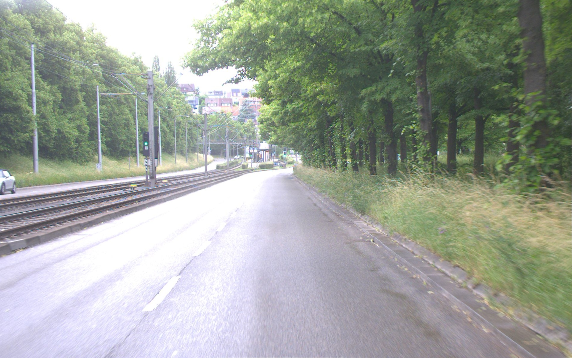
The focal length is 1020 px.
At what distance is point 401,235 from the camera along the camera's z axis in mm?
18970

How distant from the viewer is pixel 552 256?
361 inches

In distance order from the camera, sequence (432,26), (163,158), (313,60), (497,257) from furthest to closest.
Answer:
(163,158) → (313,60) → (432,26) → (497,257)

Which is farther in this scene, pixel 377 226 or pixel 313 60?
pixel 313 60

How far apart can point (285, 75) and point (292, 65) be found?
1.36 feet

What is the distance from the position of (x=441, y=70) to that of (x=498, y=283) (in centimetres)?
1934

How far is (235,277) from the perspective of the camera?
13.3 meters

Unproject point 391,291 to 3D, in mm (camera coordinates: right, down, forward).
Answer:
(1303, 1388, 12322)

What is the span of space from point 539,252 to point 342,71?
23.2m

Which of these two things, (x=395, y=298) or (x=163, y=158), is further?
(x=163, y=158)

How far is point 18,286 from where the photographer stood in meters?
12.4

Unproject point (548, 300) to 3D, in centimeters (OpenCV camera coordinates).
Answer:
(224, 105, 863)

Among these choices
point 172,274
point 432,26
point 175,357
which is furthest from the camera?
point 432,26

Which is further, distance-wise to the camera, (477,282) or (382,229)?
(382,229)

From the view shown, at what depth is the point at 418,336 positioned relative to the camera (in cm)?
899

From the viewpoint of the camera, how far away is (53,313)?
1023 cm

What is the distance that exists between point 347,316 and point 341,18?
20444mm

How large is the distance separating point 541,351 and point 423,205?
35.1 ft

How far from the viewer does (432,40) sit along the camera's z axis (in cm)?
2355

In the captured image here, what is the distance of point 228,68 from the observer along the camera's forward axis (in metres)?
31.0

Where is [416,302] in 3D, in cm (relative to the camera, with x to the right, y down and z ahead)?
(144, 138, 1113)

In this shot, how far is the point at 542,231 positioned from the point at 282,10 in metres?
19.3

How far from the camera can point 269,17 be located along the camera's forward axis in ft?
92.6
